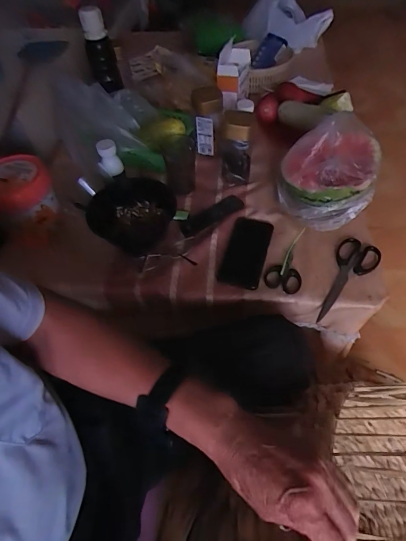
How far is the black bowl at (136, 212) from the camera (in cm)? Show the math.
Edge pixels: (96, 193), (165, 236)
True size across the line of sight ≈ 16.5 cm
Apparent size = √((165 - 96)² + (236 - 193)²) = 81 px
Focal length ≈ 340 px
Distance = focal length · true size / apparent size = 340 · 16.5 / 81 = 69.3 cm
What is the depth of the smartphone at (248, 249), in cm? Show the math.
Edge pixels: (254, 219), (235, 286)
True size across the line of sight ≈ 13.8 cm
Apparent size = √((254 - 235)² + (286 - 219)²) = 70 px
Distance = focal length · true size / apparent size = 340 · 13.8 / 70 = 67.0 cm
